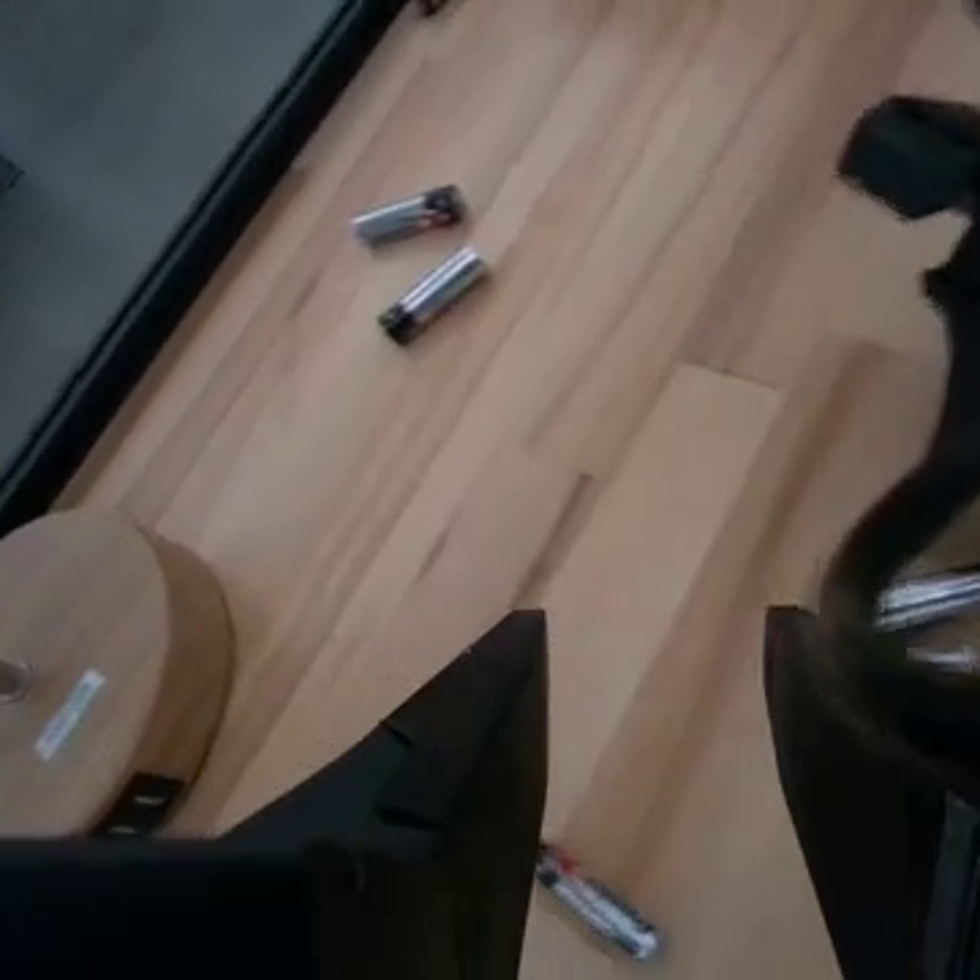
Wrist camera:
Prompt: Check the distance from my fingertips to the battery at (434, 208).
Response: ~30.8 cm.

